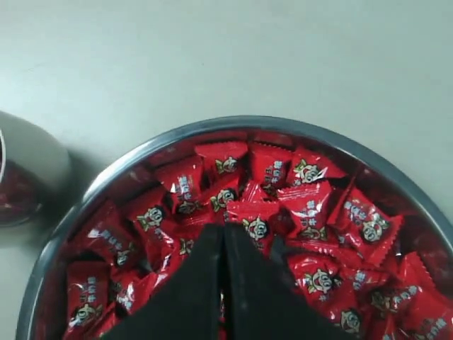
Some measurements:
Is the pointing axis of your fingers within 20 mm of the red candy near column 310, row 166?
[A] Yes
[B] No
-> B
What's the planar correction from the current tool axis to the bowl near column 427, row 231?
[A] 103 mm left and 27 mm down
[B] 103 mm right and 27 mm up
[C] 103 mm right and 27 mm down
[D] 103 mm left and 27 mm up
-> C
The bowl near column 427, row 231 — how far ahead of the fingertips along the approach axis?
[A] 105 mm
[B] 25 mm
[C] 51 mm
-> C
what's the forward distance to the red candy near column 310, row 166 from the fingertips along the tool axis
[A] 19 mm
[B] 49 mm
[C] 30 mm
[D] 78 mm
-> D
